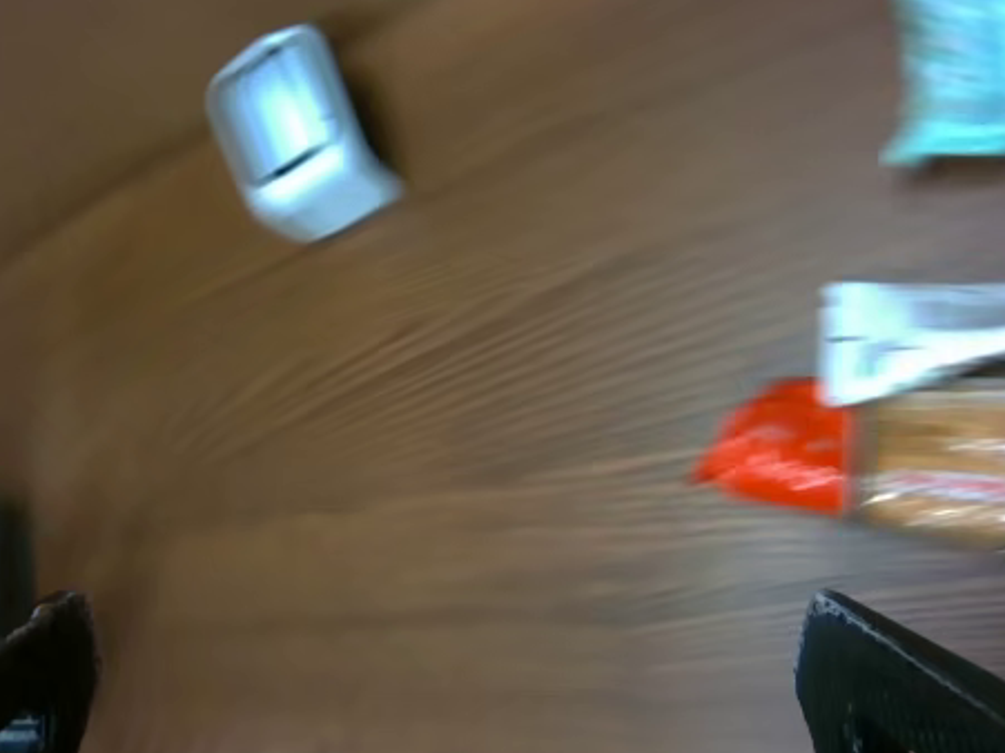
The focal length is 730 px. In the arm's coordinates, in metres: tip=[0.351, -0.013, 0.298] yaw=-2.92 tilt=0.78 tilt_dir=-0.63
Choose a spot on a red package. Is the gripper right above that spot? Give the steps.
Red package: pixel (774, 460)
Going straight down, the gripper lands at: (784, 512)
Error right in the picture ≈ -0.001 m
Error up in the picture ≈ 0.024 m
Picture right, in the arm's axes = (cos(yaw), sin(yaw)) = (cos(-2.92), sin(-2.92)) = (-0.976, -0.220)
Picture up, in the arm's axes = (-sin(yaw), cos(yaw)) = (0.220, -0.976)
Move = error right × picture right + error up × picture up = -0.001 × (-0.976, -0.220) + 0.024 × (0.220, -0.976) = (0.006, -0.023) m
Goal = tip + move = (0.351, -0.013) + (0.006, -0.023) = (0.357, -0.036) m
Distance to move = √(0.006² + (-0.023)²) = 0.024 m
Lined up (within 0.02 m)? 0.024 ≥ 0.02, so no
